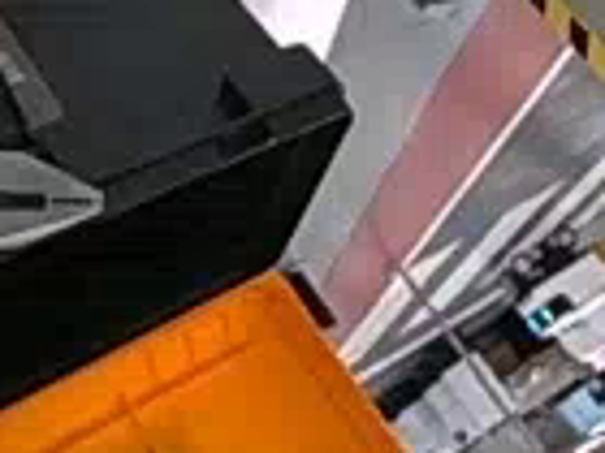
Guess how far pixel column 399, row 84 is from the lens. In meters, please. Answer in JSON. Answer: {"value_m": 3.22}
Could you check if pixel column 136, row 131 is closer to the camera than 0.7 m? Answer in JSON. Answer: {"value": true}
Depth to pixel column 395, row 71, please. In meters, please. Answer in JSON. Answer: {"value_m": 3.09}
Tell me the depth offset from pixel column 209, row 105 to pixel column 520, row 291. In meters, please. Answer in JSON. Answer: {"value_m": 8.60}
